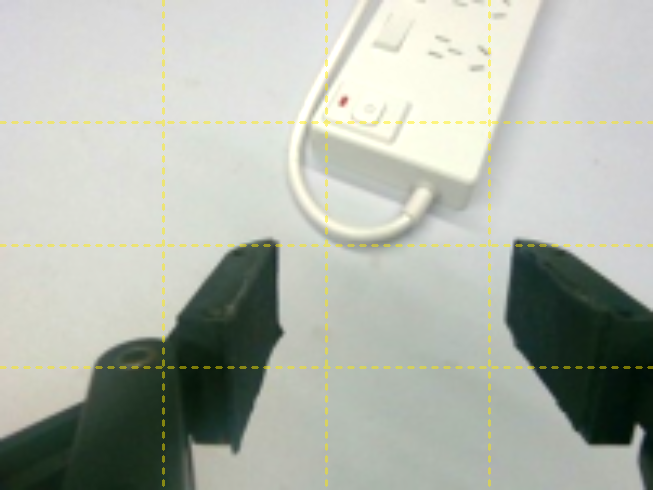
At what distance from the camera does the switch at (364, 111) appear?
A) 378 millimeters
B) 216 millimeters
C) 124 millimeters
B
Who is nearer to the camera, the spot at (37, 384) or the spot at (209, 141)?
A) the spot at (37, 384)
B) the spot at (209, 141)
A
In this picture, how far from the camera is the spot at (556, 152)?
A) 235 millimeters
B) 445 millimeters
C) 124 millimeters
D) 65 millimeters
A
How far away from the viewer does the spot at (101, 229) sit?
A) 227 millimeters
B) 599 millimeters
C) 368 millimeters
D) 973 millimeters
A
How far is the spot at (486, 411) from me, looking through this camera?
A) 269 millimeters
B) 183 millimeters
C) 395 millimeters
B
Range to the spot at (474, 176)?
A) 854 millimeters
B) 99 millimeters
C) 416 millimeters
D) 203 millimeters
D
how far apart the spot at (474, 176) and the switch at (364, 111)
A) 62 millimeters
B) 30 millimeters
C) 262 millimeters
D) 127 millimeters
A
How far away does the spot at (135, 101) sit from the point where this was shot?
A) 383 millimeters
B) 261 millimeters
B
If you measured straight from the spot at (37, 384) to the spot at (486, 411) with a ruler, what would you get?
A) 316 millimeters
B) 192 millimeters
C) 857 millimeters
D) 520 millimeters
B
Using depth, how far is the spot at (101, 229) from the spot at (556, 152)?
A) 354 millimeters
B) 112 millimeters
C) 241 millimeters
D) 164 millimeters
C
